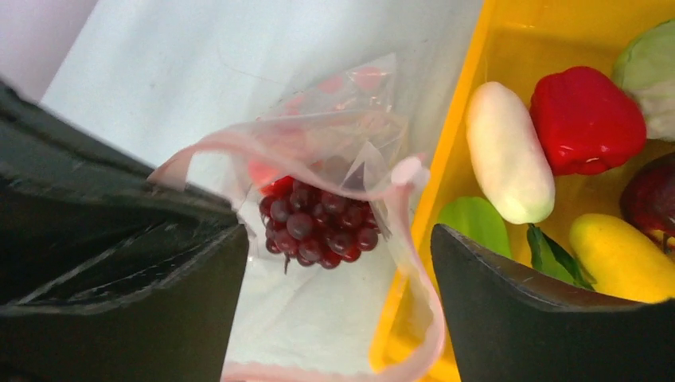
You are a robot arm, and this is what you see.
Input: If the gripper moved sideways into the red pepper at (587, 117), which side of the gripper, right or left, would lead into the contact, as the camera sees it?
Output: Right.
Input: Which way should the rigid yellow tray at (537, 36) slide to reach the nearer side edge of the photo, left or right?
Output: Right.
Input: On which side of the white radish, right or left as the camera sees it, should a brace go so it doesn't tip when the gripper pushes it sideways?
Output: Right.
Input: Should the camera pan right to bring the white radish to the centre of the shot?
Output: Yes.
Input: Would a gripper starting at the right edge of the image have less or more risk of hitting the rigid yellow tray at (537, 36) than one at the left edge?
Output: More.
